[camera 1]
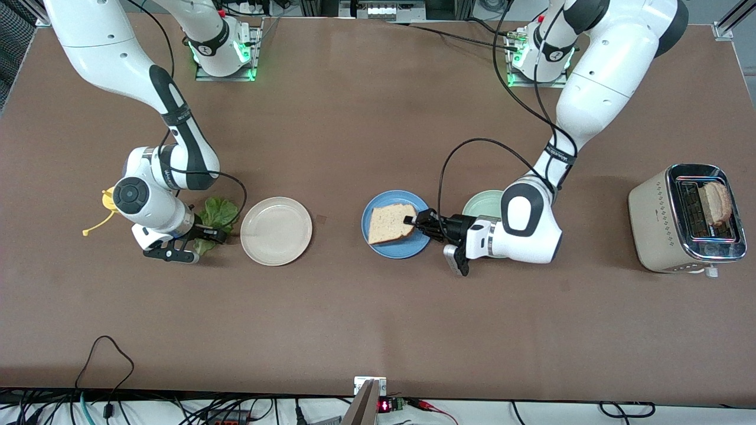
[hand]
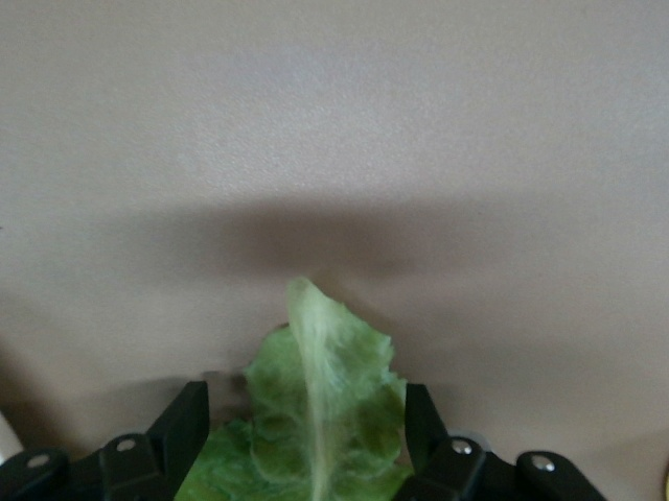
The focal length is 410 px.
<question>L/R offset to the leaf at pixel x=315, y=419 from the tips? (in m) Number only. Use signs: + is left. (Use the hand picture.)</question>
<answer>-0.003</answer>
